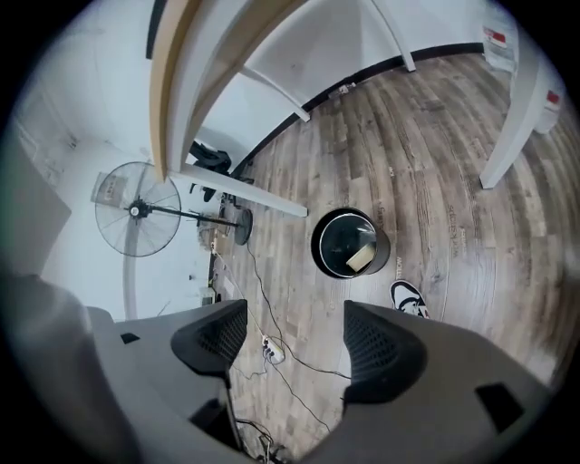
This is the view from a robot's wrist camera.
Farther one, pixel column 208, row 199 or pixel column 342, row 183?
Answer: pixel column 208, row 199
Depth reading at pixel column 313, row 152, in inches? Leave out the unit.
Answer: 40.3
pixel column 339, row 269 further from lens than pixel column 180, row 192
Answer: no
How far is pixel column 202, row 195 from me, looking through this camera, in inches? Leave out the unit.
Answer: 90.9
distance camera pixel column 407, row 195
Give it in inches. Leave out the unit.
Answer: 20.8
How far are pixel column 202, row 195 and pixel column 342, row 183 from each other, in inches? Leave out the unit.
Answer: 99.8
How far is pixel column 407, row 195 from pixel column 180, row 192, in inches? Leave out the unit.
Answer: 117.5
